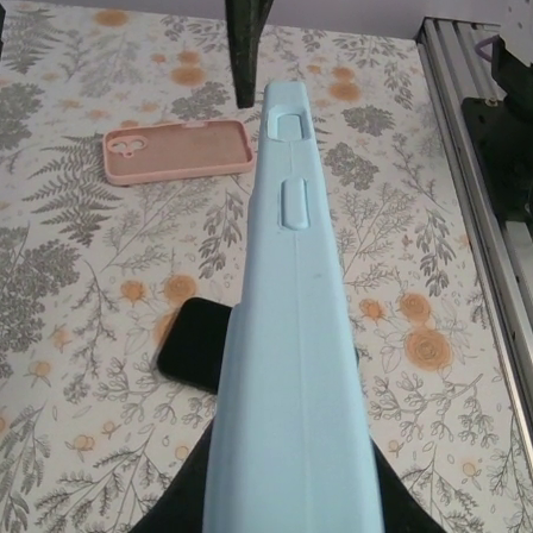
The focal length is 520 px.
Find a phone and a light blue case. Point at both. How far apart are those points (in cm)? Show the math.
Phone: pixel (190, 353), depth ≈ 39.4 cm
Light blue case: pixel (293, 480), depth ≈ 5.2 cm
Offset in the image plane ≈ 8.9 cm
Depth offset = 39.4 - 5.2 = 34.2 cm
Total distance = √(offset in the image plane² + depth offset²) = √(8.9² + 34.2²) = 35.3 cm
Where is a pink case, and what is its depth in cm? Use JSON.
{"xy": [174, 151], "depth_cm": 54.3}
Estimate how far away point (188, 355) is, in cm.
39.4
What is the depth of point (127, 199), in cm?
49.9
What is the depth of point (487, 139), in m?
0.57
